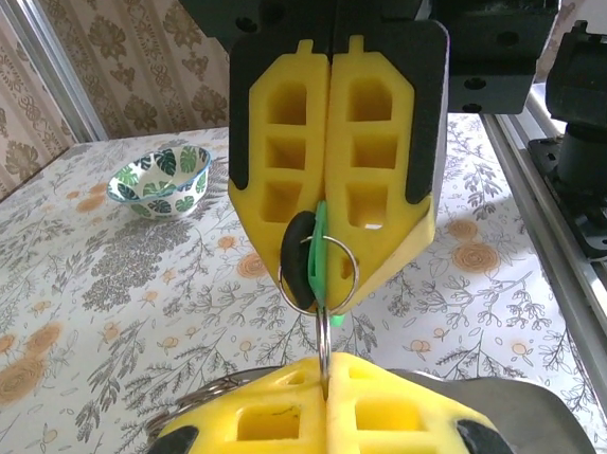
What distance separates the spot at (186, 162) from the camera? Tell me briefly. 53.3 cm.
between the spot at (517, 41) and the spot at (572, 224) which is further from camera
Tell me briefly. The spot at (572, 224).
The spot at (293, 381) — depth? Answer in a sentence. I'd estimate 8.0 cm.
